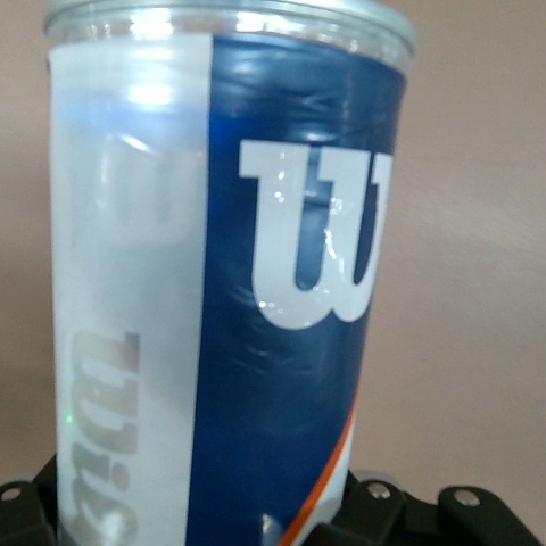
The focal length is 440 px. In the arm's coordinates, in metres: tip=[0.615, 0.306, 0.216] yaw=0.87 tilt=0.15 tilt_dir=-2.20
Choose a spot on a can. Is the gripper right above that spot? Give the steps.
Can: at (223, 130)
Going straight down, the gripper lands at: (250, 312)
Error right in the picture ≈ 0.022 m (measured in the arm's xy plane; from this camera angle, the point appears left of the landing spot)
Error up in the picture ≈ 0.095 m
Picture right, in the arm's axes = (cos(yaw), sin(yaw)) = (cos(0.87), sin(0.87)) = (0.645, 0.764)
Picture up, in the arm's axes = (-sin(yaw), cos(yaw)) = (-0.764, 0.645)
Move = error right × picture right + error up × picture up = 0.022 × (0.645, 0.764) + 0.095 × (-0.764, 0.645) = (-0.058, 0.078) m
New position = tip + move = (0.615, 0.306) + (-0.058, 0.078) = (0.557, 0.384) m
Length of the move = √((-0.058)² + 0.078²) = 0.097 m
Lined up (within 0.02 m)? 0.097 ≥ 0.02, so no
